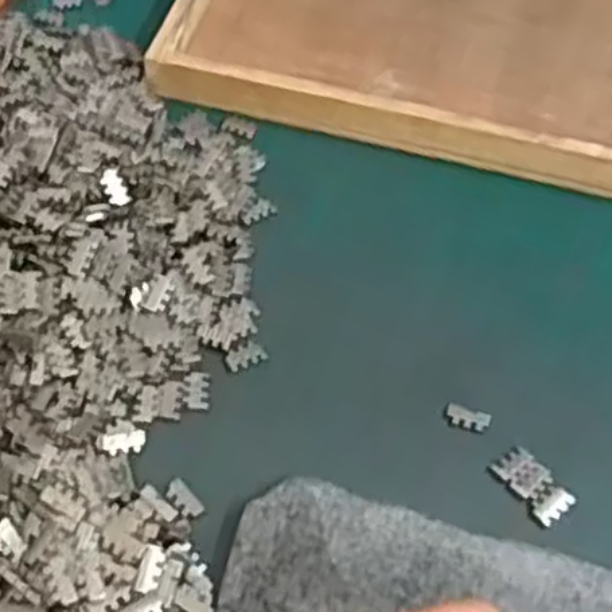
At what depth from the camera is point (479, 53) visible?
0.628 m

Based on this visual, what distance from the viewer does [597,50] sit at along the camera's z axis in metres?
0.628

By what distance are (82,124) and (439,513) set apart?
0.943ft

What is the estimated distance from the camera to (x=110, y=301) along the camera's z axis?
491 mm

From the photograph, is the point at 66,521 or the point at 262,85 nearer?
the point at 66,521

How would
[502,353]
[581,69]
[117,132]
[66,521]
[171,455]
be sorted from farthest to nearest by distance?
[581,69]
[117,132]
[502,353]
[171,455]
[66,521]

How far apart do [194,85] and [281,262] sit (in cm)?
13.3

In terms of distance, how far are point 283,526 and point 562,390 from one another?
0.158 metres

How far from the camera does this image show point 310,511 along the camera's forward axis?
1.436 feet

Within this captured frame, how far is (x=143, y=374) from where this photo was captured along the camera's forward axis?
47.3cm

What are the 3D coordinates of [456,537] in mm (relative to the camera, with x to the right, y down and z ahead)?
(66, 101, 437)

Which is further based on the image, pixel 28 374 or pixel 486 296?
pixel 486 296

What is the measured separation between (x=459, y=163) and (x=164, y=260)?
7.19 inches

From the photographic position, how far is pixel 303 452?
46.4 centimetres

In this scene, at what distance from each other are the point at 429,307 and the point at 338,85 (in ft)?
0.513

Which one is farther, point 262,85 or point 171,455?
point 262,85

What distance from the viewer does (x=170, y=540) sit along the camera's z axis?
1.387ft

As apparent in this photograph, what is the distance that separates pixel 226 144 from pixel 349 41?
121 mm

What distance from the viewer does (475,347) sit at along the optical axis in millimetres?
503

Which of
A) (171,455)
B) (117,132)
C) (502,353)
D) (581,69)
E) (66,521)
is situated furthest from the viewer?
(581,69)

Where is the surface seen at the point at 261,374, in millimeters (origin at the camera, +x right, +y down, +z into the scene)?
(-22, 34, 484)

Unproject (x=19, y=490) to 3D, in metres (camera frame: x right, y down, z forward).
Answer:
(-0.121, 0.078, 0.413)

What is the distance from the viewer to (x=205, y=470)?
1.492ft
